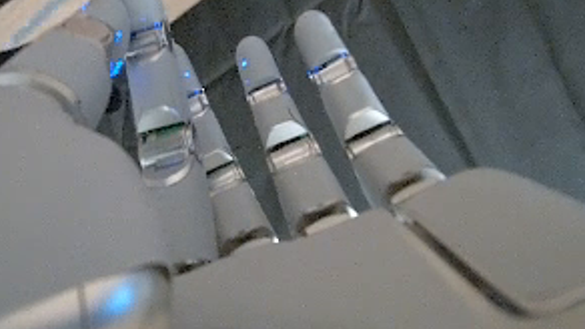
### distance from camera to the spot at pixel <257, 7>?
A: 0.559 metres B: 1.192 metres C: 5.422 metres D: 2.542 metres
A: 0.559 metres

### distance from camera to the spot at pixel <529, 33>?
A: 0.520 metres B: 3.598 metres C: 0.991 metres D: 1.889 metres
A: 0.520 metres

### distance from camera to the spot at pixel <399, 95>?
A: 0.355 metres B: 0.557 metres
B: 0.557 metres

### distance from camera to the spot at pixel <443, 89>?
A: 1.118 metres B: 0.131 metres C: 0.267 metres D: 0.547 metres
D: 0.547 metres

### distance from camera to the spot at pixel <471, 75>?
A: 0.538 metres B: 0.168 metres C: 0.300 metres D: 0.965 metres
A: 0.538 metres

